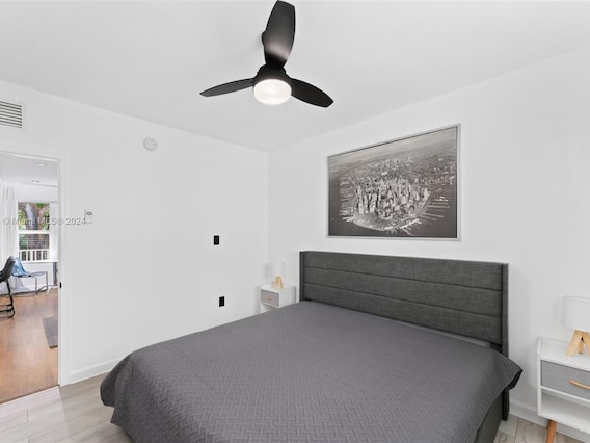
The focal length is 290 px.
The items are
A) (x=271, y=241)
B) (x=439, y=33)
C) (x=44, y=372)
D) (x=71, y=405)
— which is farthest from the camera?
(x=271, y=241)

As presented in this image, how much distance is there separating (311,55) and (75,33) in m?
1.42

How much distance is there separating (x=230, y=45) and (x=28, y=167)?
16.1 feet

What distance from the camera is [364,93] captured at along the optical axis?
8.02 feet

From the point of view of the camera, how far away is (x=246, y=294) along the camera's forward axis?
3.90 meters

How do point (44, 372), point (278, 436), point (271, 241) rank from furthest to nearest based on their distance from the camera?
1. point (271, 241)
2. point (44, 372)
3. point (278, 436)

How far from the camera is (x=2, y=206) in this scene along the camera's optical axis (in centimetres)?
558

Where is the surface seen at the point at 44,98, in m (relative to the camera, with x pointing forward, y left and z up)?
(2.35, 2.11, 1.03)

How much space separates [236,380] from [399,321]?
1.70m

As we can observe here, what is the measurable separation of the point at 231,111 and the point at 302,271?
6.34 ft

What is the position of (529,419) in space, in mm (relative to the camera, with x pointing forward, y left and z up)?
(2091, -1636, -1388)

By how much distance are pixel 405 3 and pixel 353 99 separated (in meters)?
1.06

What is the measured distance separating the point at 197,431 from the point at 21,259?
7.22 meters

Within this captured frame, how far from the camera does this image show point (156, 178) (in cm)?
304

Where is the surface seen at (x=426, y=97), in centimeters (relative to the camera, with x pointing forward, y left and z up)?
(254, -113, 107)

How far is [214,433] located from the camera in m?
1.14

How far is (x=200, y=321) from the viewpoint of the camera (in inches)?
135

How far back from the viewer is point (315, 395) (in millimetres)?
1410

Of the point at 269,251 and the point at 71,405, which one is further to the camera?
the point at 269,251

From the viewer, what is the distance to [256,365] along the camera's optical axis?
1.69 m

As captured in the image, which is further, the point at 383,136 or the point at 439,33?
the point at 383,136

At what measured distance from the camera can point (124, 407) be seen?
1.73 m

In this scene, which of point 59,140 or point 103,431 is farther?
point 59,140
